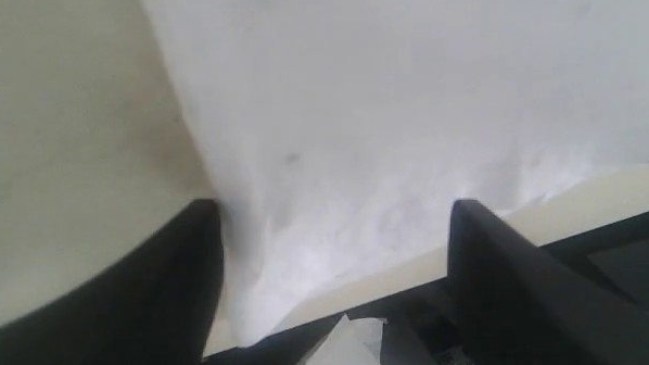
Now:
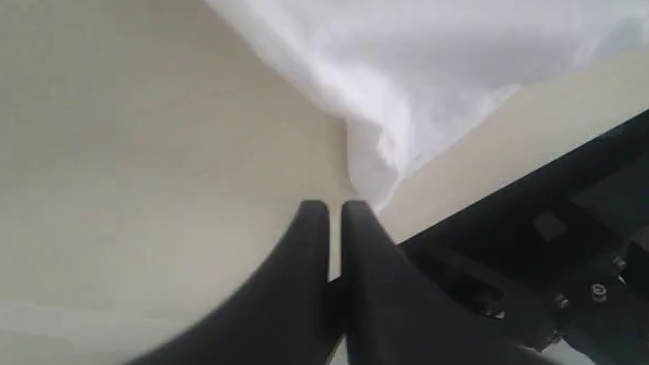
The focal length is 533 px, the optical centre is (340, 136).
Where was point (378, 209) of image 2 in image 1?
[415, 229]
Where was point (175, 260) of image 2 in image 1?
[108, 238]
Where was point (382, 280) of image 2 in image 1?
on the gripper
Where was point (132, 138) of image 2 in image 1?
[86, 6]
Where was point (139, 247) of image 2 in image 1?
[52, 204]
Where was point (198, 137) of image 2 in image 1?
[201, 42]
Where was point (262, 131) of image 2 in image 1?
[303, 67]
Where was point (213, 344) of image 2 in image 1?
on the gripper
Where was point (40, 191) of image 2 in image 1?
out of view
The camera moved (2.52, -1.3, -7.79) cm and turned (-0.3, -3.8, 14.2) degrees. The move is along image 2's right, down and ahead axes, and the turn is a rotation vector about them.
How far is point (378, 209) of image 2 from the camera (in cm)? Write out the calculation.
In image 1: (415, 229)
Lens distortion: small
With the camera's turn undone = (415, 229) rotated by (0.3, 3.8, -14.2) degrees = (472, 201)
Disparity in x = 472 - 378 = 94 px
Pixels from centre = 472 - 340 = 132 px
Depth = (focal length * move right - pixels from centre * move ahead) / disparity = (533 * 2.52 - 132 * (-7.79)) / 94 = (1343.16 - (-1028.28)) / 94 = 2371.44 / 94 = 25.2 cm
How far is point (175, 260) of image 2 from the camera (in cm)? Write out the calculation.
In image 1: (108, 238)
Lens distortion: small
With the camera's turn undone = (108, 238) rotated by (0.3, 3.8, -14.2) degrees = (179, 281)
Disparity in y = 281 - 260 = 21 px
Pixels from centre = 281 - 136 = 145 px
Depth = (focal length * move down - pixels from centre * move ahead) / disparity = (533 * (-1.3) - 145 * (-7.79)) / 21 = (-692.9 - (-1129.55)) / 21 = 436.65 / 21 = 20.8 cm
